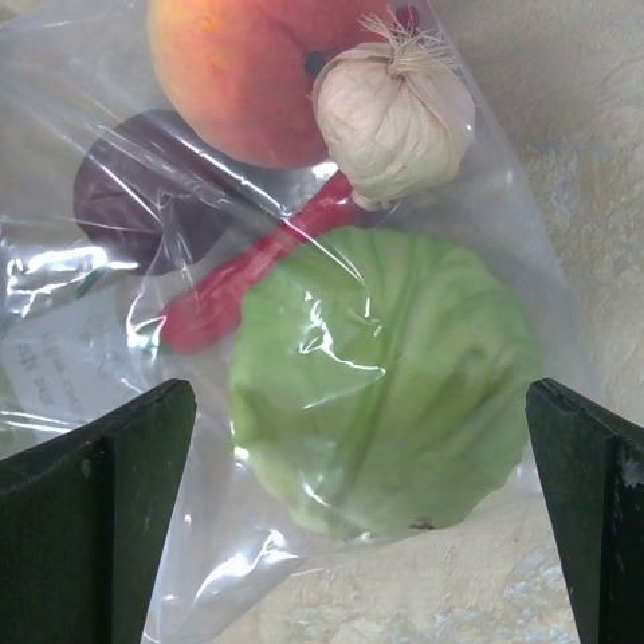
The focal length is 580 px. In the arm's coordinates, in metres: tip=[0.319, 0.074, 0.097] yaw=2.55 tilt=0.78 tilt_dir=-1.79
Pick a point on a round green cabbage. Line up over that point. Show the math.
Round green cabbage: at (388, 362)
Spot straight below the gripper: (370, 383)
Error right in the picture ≈ 0.005 m
Error up in the picture ≈ 0.006 m
Picture right, in the arm's axes = (cos(yaw), sin(yaw)) = (cos(2.55), sin(2.55)) = (-0.830, 0.558)
Picture up, in the arm's axes = (-sin(yaw), cos(yaw)) = (-0.558, -0.830)
Move = error right × picture right + error up × picture up = 0.005 × (-0.830, 0.558) + 0.006 × (-0.558, -0.830) = (-0.007, -0.002) m
Goal = tip + move = (0.319, 0.074) + (-0.007, -0.002) = (0.312, 0.072) m
Length of the move = √((-0.007)² + (-0.002)²) = 0.007 m
Lined up to begin with (within 0.02 m)? 0.007 < 0.02, so yes
